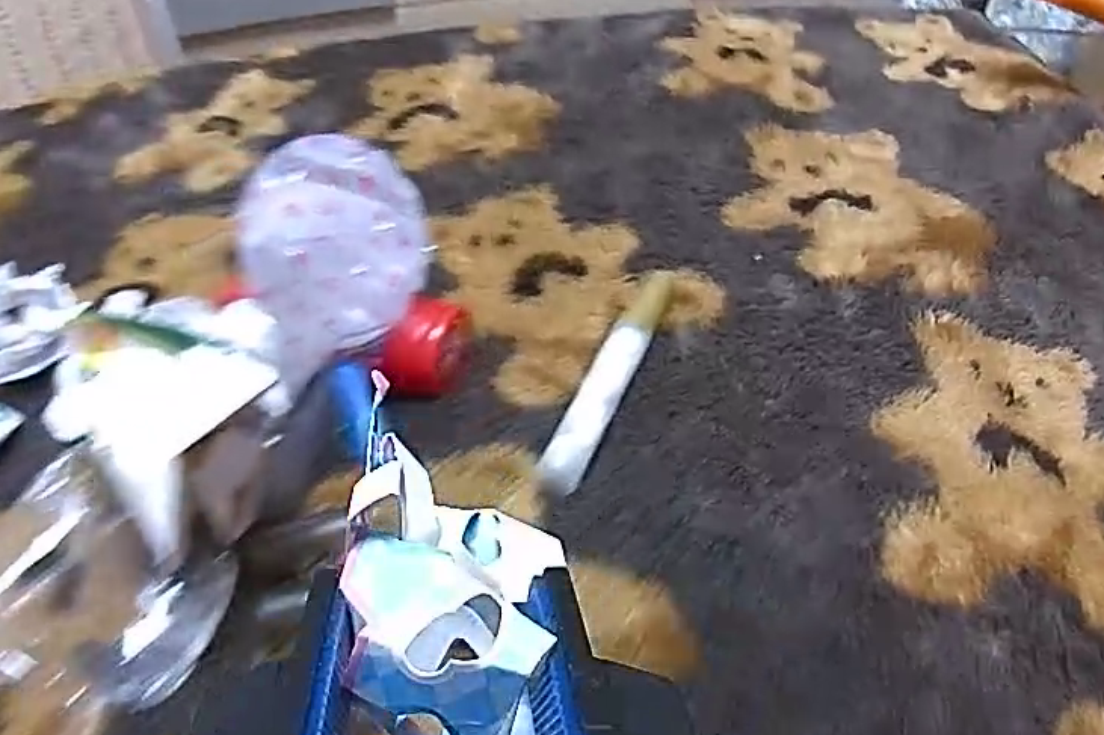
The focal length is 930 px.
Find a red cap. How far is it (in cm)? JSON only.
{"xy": [429, 332], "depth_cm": 31.0}
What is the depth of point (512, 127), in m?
0.45
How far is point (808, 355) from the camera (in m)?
0.30
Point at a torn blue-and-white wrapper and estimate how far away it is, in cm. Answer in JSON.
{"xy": [444, 619], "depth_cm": 11.6}
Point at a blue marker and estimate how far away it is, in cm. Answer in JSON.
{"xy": [351, 408], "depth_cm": 30.3}
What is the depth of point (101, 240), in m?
0.44
